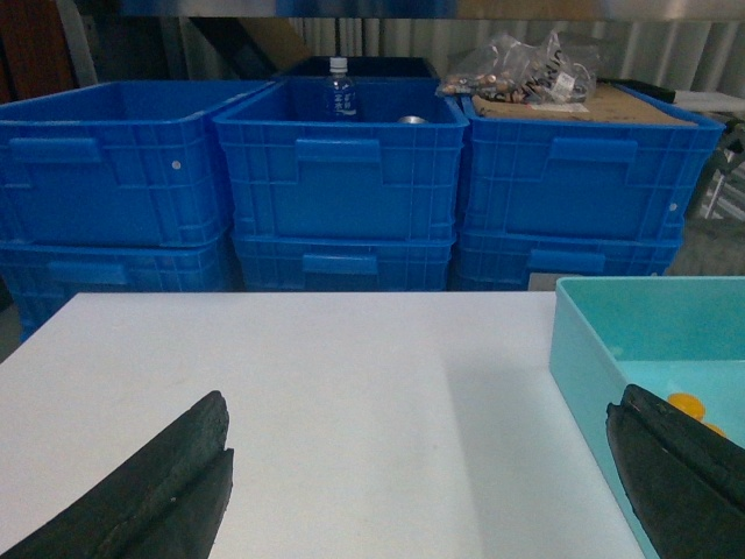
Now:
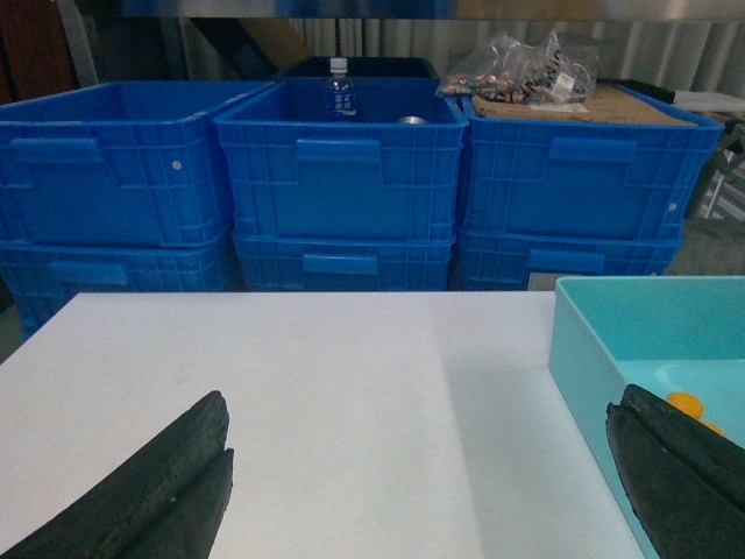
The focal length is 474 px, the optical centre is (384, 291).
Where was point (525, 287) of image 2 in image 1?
[526, 287]
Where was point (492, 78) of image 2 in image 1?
[493, 78]
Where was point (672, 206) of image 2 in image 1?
[672, 206]
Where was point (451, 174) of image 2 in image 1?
[451, 174]
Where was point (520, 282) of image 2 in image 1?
[521, 282]
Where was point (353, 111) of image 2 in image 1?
[353, 110]
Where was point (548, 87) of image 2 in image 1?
[549, 87]
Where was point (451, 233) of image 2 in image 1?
[451, 233]
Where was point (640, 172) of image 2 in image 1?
[641, 172]
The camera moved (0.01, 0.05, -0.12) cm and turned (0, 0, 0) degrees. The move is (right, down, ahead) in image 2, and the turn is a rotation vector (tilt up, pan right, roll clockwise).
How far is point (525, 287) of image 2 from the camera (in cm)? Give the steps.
Same point in image 1: (526, 287)
Lens distortion: small
Corrected for the turn = (526, 287) rotated by (0, 0, 0) degrees = (526, 287)
Shift in x = 526 − 525 = 1 px, too small to triangulate
Estimated depth ≈ 71.4 cm
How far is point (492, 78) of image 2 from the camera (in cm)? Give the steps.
Same point in image 1: (493, 78)
Lens distortion: small
Corrected for the turn = (493, 78) rotated by (0, 0, 0) degrees = (493, 78)
Shift in x = 493 − 492 = 1 px, too small to triangulate
Estimated depth ≈ 76.8 cm
